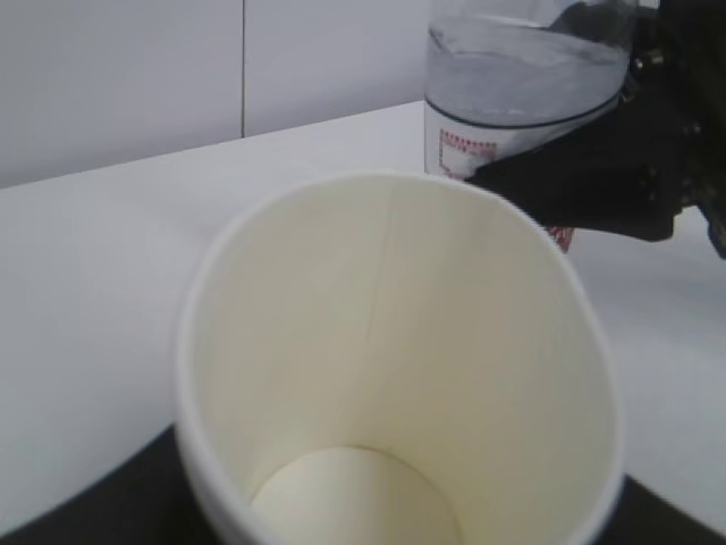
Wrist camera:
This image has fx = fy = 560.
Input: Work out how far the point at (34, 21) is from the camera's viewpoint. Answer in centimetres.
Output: 31.4
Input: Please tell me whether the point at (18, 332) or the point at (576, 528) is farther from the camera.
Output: point at (18, 332)
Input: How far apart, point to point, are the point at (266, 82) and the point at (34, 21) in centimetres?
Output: 18.1
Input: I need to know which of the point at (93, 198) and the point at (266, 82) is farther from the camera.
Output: point at (266, 82)
